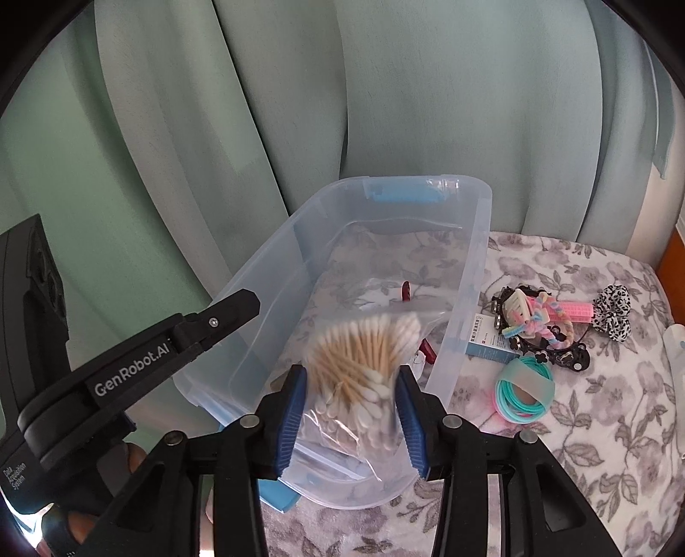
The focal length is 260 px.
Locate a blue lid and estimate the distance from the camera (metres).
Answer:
[278, 497], 0.125 metres

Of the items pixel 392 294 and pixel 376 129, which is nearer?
pixel 376 129

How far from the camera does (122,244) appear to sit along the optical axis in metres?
0.24

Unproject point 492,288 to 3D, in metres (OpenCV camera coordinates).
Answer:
(0.208, -0.018, 0.336)

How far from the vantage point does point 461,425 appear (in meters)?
0.07

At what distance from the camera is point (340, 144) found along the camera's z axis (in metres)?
0.34

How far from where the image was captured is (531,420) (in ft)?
0.64

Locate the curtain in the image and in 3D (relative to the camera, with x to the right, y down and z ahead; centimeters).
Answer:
(428,107), at (10.1, -23.9, 24.9)

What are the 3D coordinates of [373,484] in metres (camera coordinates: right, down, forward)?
(0.012, 0.081, 0.096)

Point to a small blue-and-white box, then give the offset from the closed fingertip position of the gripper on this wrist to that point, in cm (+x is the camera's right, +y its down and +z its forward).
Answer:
(488, 339), offset (15.8, 0.5, 13.5)

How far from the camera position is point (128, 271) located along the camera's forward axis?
10.33 inches

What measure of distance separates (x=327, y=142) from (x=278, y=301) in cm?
23.9

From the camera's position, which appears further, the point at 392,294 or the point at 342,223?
the point at 392,294

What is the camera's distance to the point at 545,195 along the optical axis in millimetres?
280

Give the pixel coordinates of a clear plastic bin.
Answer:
[467,274]

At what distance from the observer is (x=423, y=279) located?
38.8 centimetres

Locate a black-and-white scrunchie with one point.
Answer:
(615, 313)

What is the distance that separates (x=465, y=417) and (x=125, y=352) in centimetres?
28.6

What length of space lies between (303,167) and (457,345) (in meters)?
0.34

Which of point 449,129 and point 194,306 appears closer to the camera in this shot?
point 449,129

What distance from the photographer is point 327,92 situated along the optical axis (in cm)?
27.4

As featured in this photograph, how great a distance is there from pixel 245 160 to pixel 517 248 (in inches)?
17.04
